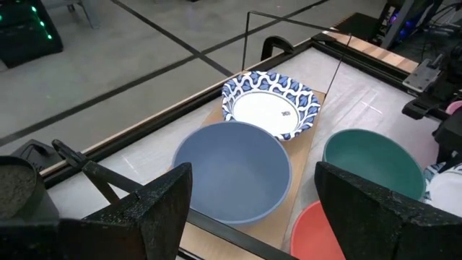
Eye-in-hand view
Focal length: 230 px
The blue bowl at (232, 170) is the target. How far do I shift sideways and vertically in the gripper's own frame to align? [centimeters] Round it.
Left by 1 cm; down by 12 cm
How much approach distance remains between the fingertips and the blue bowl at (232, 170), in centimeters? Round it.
About 22 cm
